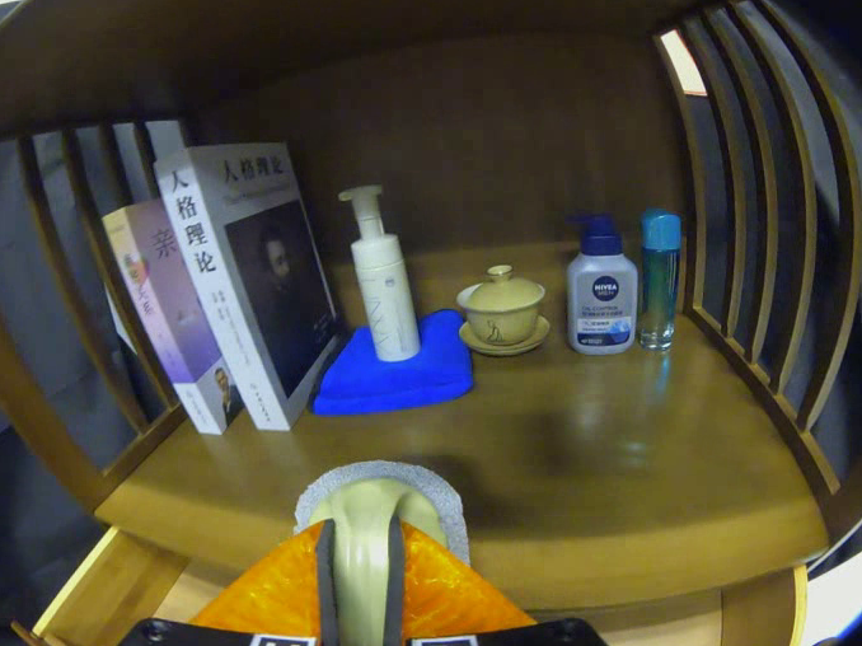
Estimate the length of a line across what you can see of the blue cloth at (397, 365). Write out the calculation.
True size ≈ 12.9 cm
Endpoints: (321, 382), (466, 351)
Size in the image = sqrt((466 - 321)^2 + (382 - 351)^2) = 148 px
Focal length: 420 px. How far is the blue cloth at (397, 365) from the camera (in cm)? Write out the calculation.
Depth = focal length * true size / size in the image = 420 * 12.9 / 148 = 36.6 cm
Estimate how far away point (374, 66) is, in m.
0.317
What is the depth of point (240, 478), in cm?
29.8
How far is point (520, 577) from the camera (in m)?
0.176
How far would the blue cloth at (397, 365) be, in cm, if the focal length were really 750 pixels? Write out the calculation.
Depth = focal length * true size / size in the image = 750 * 12.9 / 148 = 65.4 cm
